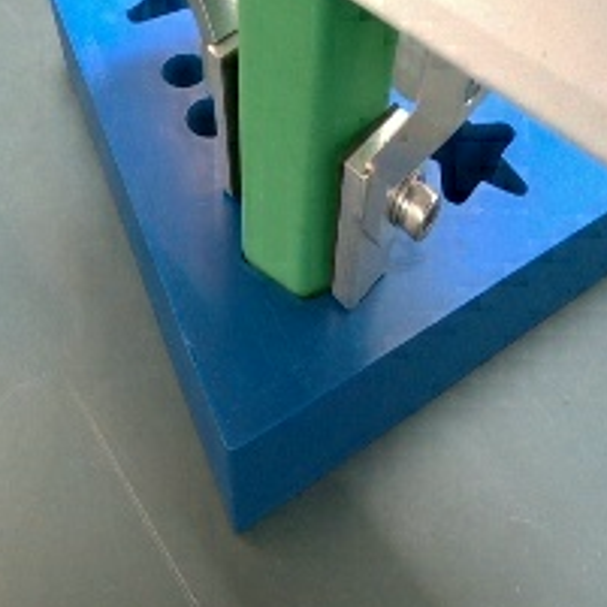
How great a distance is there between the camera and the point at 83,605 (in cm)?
14.0

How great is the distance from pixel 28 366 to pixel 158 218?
77 mm

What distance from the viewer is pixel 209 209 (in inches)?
5.94

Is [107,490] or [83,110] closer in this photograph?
[107,490]

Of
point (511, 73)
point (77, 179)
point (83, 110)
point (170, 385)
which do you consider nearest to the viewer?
point (511, 73)

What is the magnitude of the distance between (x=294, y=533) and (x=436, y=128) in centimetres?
10.7

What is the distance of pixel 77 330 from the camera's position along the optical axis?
186mm

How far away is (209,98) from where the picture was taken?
0.18m

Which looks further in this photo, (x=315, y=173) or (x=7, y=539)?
(x=7, y=539)

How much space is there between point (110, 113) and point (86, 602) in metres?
0.13

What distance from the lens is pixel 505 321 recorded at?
6.83 inches

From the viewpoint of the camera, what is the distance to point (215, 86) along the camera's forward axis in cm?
12.7

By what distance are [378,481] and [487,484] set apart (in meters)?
0.04

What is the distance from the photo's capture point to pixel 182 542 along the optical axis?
152mm

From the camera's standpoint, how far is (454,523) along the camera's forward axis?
0.16 meters

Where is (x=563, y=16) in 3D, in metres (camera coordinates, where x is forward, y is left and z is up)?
(0.060, -0.032, 0.027)

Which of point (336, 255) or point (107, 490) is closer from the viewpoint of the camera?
point (336, 255)

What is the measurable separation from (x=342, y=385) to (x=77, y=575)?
0.319 feet

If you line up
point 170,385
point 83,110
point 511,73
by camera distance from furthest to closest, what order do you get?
point 83,110 → point 170,385 → point 511,73

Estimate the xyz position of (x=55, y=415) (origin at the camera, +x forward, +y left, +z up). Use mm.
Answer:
(168, 92, -31)

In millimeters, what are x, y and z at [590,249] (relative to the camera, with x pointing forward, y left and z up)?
(180, -107, 15)

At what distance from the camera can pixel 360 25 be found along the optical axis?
0.317 ft

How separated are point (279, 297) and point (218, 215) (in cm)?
3.2
